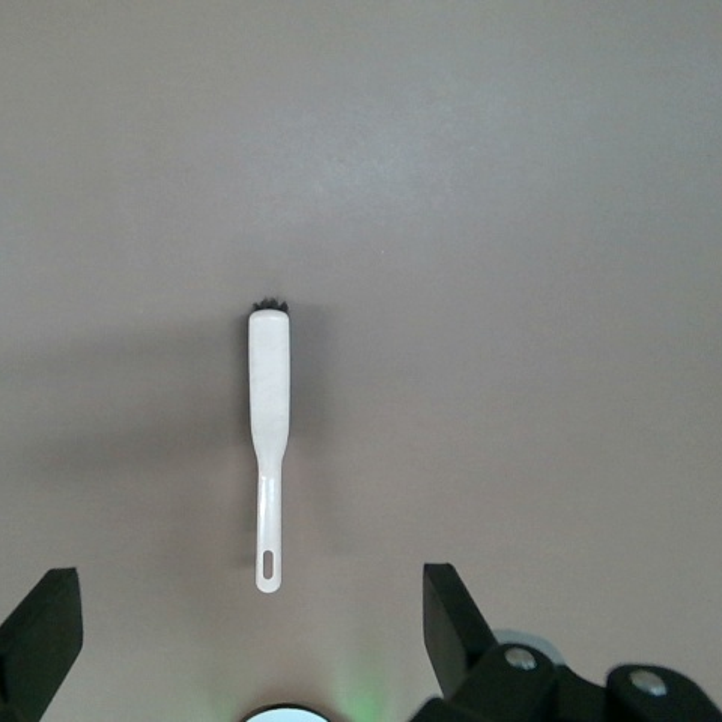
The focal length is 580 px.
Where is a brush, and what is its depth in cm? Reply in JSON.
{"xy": [269, 397], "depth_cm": 57.0}
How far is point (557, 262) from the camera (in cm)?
58.2
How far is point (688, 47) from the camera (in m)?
0.537
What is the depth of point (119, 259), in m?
0.583
